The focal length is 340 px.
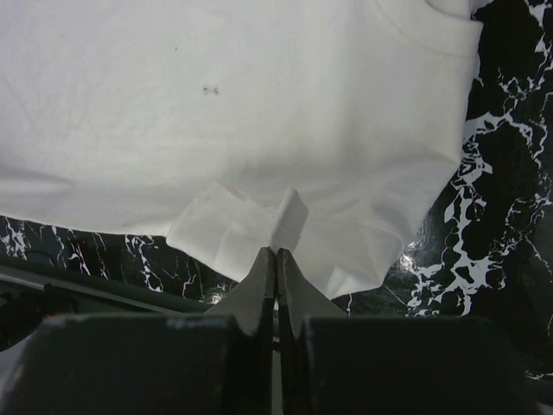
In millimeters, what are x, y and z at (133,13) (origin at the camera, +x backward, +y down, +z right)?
(-308, -182, -135)

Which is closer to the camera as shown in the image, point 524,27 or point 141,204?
point 524,27

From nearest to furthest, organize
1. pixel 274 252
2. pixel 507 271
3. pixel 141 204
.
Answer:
1. pixel 274 252
2. pixel 507 271
3. pixel 141 204

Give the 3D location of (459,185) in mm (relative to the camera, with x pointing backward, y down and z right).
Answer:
(-256, -20, 136)

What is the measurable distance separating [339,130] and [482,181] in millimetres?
114

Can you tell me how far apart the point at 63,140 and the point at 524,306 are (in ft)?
1.629

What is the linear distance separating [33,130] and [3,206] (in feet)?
0.441

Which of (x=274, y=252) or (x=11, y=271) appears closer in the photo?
(x=274, y=252)

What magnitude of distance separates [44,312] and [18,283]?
2.85 inches

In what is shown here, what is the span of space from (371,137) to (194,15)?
18.3 centimetres

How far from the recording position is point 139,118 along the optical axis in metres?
0.346

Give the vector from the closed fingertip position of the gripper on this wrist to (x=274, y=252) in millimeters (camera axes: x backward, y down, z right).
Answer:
(9, -2, -1)

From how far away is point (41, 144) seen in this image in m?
0.415

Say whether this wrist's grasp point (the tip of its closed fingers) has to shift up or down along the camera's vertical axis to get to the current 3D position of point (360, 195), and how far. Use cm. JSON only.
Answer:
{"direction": "up", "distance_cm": 3.2}

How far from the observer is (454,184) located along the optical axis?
0.256m

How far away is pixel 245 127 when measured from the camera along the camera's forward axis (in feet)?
1.000

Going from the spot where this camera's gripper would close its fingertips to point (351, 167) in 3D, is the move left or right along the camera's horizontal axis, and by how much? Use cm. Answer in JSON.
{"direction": "right", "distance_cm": 6.1}

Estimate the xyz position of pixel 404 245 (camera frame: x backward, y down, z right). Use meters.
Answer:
(-0.285, 0.029, 0.105)

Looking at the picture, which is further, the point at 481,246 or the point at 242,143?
the point at 242,143

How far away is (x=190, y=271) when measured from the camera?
396mm

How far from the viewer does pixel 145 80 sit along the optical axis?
1.075ft

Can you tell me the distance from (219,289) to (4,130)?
34.6 centimetres

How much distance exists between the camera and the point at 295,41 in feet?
0.865

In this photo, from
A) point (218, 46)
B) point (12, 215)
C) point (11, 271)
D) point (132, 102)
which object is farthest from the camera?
point (11, 271)

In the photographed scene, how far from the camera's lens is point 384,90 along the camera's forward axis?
252 mm

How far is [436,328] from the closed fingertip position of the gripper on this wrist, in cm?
11.7

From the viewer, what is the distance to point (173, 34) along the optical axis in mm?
300
